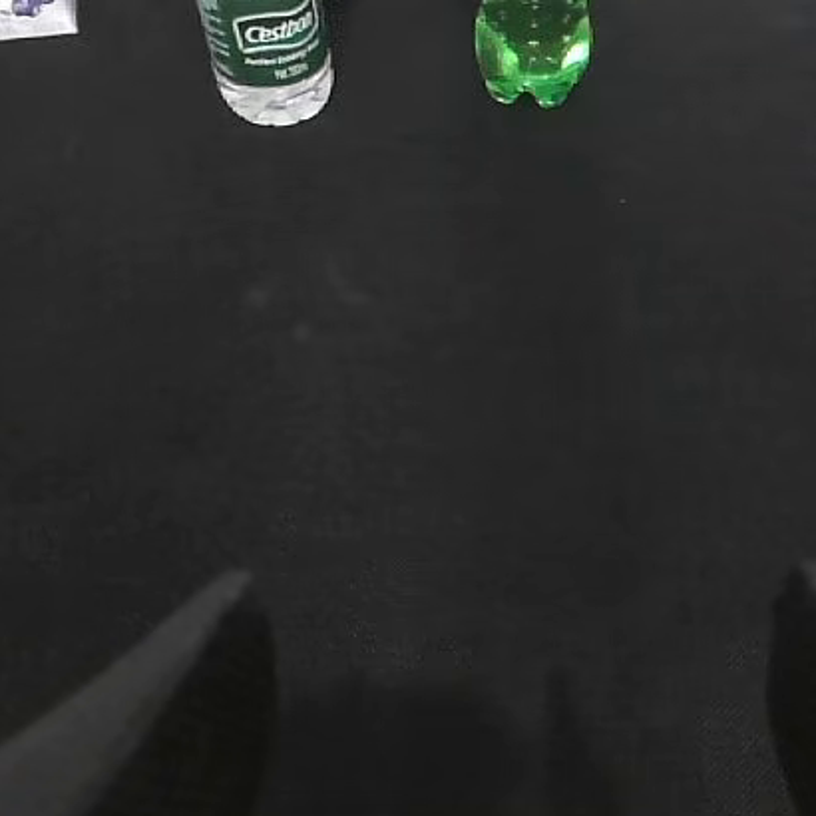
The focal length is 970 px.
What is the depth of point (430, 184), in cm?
46.5
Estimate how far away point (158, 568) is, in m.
0.348
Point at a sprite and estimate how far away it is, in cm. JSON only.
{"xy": [532, 46], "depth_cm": 46.0}
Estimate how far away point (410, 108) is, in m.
0.493
